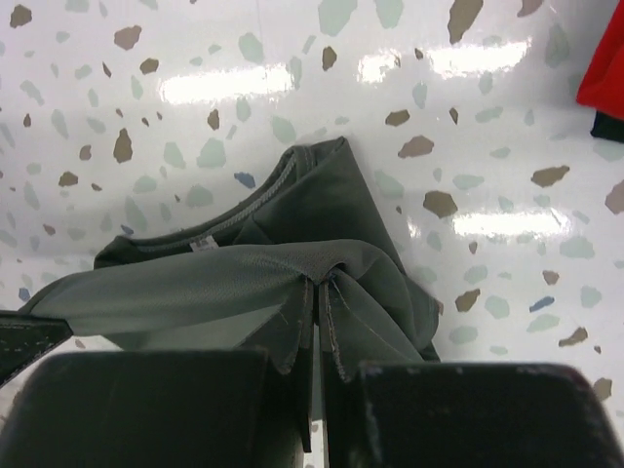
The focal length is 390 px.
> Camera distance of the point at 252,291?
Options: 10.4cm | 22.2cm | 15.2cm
15.2cm
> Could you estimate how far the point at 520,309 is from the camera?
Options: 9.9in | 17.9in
9.9in
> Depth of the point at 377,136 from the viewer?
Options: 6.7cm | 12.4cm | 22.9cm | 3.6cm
22.9cm
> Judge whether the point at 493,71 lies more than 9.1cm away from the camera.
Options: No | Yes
Yes
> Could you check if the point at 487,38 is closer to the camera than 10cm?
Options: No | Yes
No
